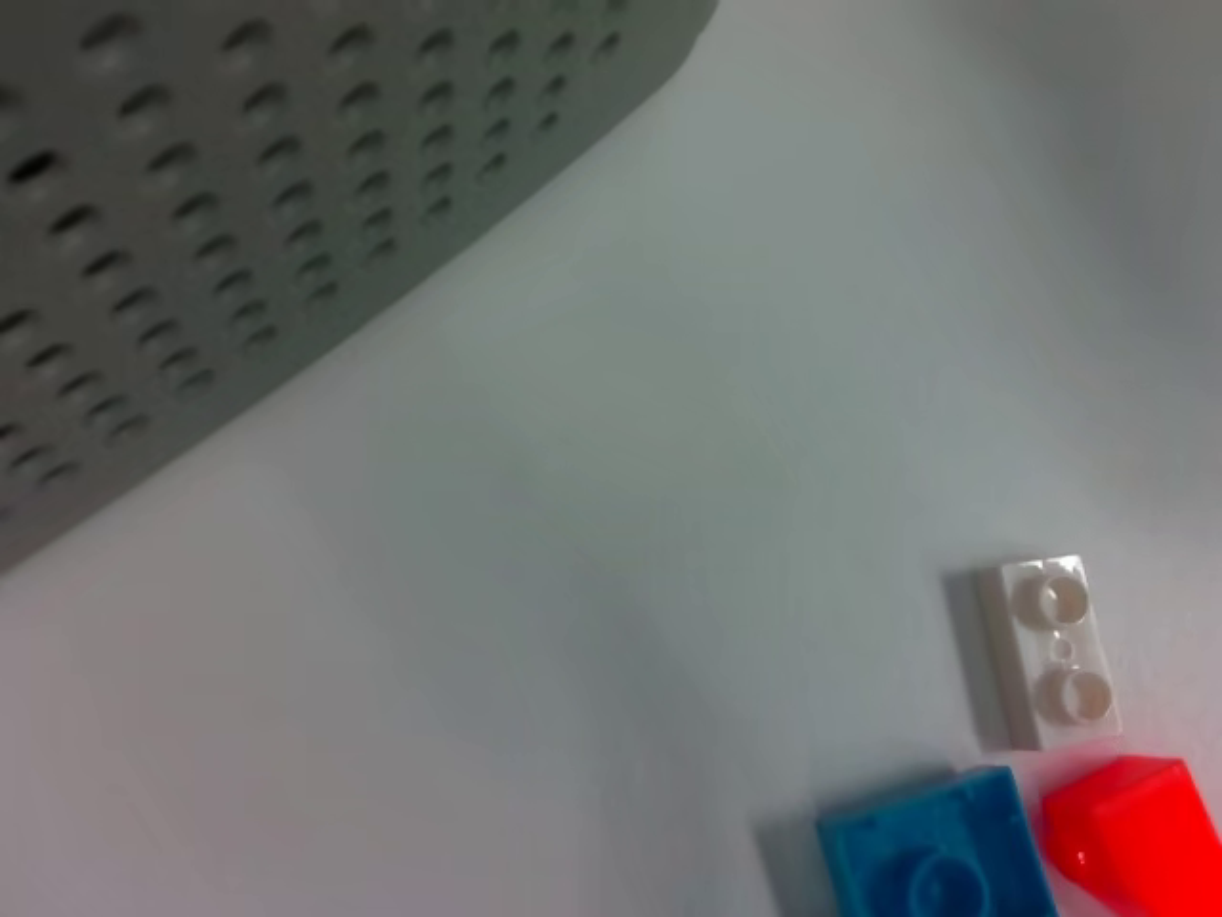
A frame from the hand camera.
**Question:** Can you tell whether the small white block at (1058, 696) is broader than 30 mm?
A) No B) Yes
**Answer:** A

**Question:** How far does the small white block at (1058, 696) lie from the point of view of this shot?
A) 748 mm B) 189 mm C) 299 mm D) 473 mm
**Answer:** B

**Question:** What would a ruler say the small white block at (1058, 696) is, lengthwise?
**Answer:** 30 mm

